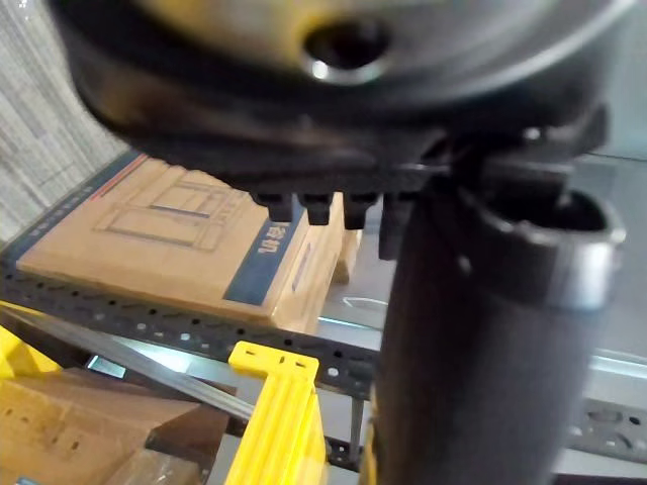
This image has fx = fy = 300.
depth reading for pixel x=56, y=293 = 0.40 m
foreground pick, pixel x=289, y=344 vs pixel x=234, y=234 = pixel x=289, y=344
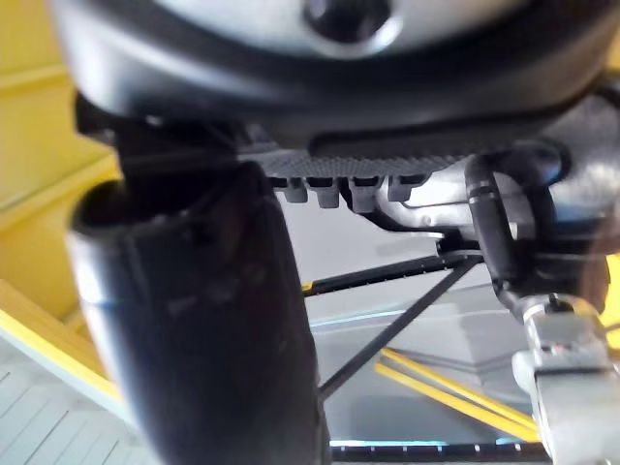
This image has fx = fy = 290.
depth reading for pixel x=458, y=159 = 0.07 m
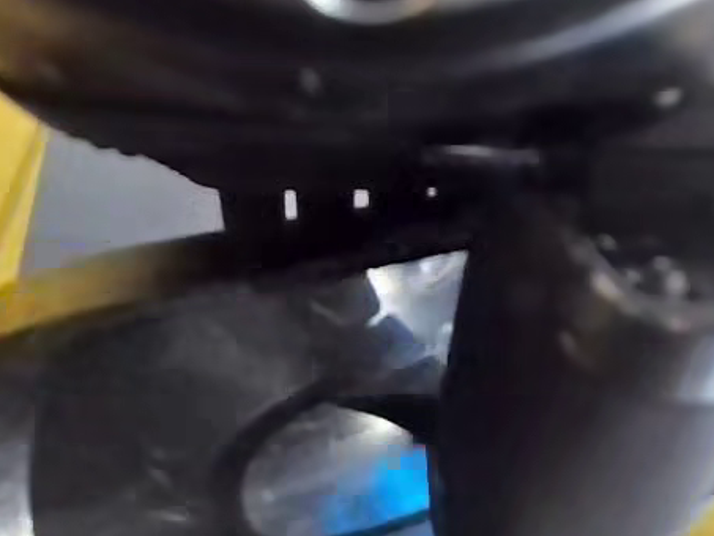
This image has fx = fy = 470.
depth reading for pixel x=169, y=82 = 0.05 m
